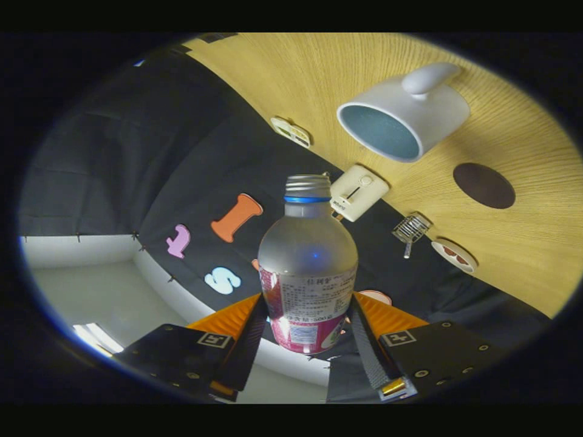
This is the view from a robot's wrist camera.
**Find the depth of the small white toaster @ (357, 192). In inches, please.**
About 19.5 inches

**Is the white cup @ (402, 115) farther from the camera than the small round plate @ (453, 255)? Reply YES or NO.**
NO

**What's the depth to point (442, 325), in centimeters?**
About 6.3 centimeters

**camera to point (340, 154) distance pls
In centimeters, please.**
About 54.3 centimeters

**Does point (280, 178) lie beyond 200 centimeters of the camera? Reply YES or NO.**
NO

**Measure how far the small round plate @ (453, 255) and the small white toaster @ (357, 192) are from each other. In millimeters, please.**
About 390 millimeters

